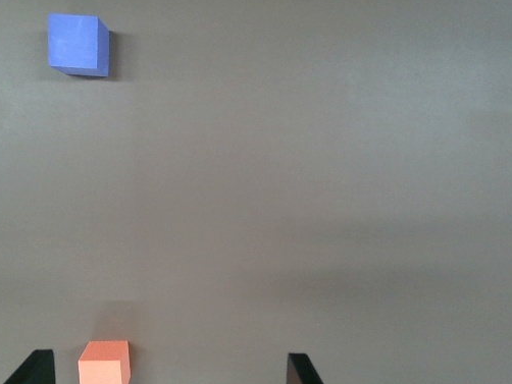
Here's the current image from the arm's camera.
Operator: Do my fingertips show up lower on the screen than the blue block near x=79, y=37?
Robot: Yes.
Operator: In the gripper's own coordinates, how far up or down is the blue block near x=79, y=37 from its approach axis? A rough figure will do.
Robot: Move 0.24 metres up.
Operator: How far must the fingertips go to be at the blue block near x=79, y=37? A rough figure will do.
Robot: 0.43 metres in a straight line.
